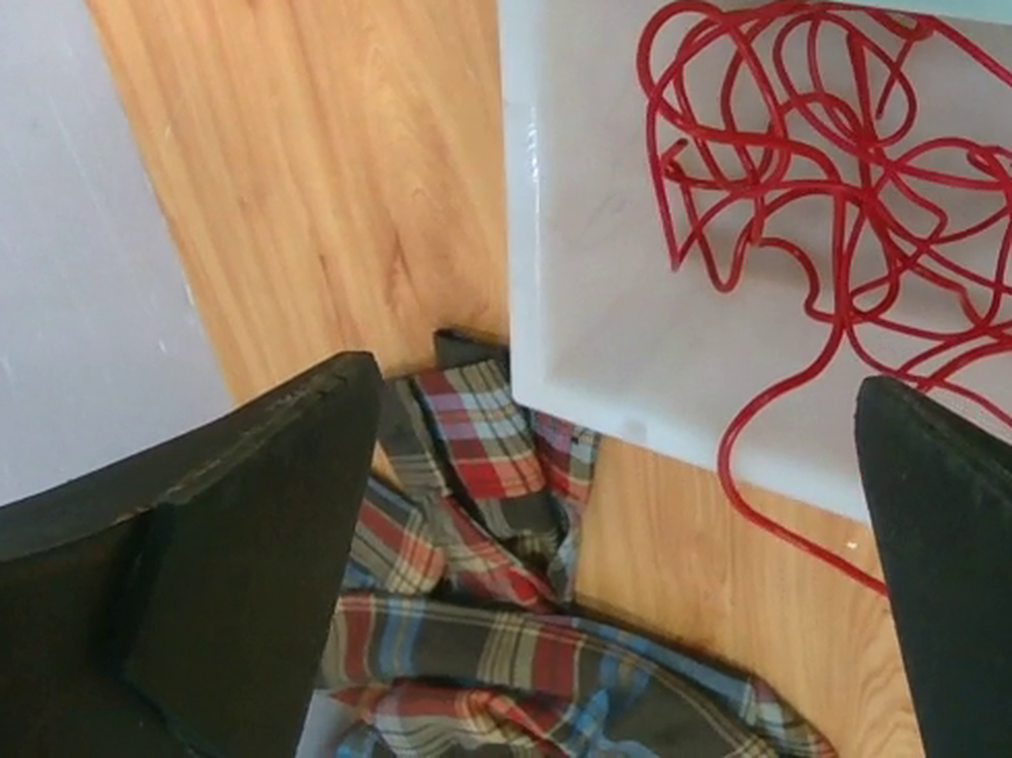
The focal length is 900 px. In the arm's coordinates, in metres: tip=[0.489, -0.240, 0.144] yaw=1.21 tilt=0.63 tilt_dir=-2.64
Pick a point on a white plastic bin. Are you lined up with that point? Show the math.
White plastic bin: at (649, 354)
Going straight down, the gripper lands at: (825, 174)
Error right in the picture ≈ -0.025 m
Error up in the picture ≈ -0.036 m
Picture right, in the arm's axes = (cos(yaw), sin(yaw)) = (cos(1.21), sin(1.21)) = (0.353, 0.936)
Picture up, in the arm's axes = (-sin(yaw), cos(yaw)) = (-0.936, 0.353)
Move = error right × picture right + error up × picture up = -0.025 × (0.353, 0.936) + (-0.036) × (-0.936, 0.353) = (0.025, -0.036) m
Goal = tip + move = (0.489, -0.240) + (0.025, -0.036) = (0.514, -0.276) m
Length of the move = √(0.025² + (-0.036)²) = 0.044 m
Lined up (within 0.02 m)? 0.044 ≥ 0.02, so no
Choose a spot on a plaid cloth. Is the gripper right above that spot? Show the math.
Plaid cloth: at (471, 674)
Going straight down, the gripper lands at: (825, 174)
Error right in the picture ≈ -0.114 m
Error up in the picture ≈ -0.239 m
Picture right, in the arm's axes = (cos(yaw), sin(yaw)) = (cos(1.21), sin(1.21)) = (0.353, 0.936)
Picture up, in the arm's axes = (-sin(yaw), cos(yaw)) = (-0.936, 0.353)
Move = error right × picture right + error up × picture up = -0.114 × (0.353, 0.936) + (-0.239) × (-0.936, 0.353) = (0.183, -0.191) m
Goal = tip + move = (0.489, -0.240) + (0.183, -0.191) = (0.672, -0.431) m
Length of the move = √(0.183² + (-0.191)²) = 0.265 m
Lined up (within 0.02 m)? 0.265 ≥ 0.02, so no
